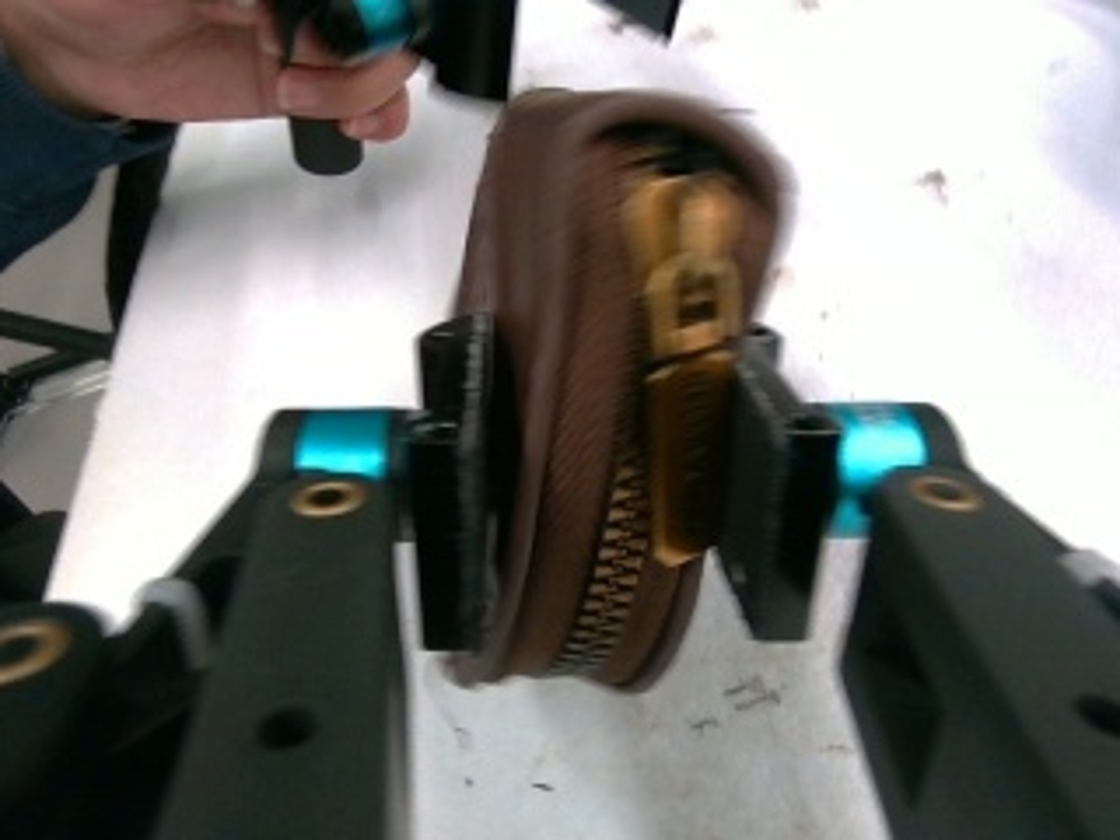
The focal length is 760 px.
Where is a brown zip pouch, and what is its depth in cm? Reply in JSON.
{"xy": [631, 211], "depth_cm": 9.6}
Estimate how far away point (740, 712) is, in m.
0.13
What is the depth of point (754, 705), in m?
0.13
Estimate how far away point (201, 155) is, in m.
0.37
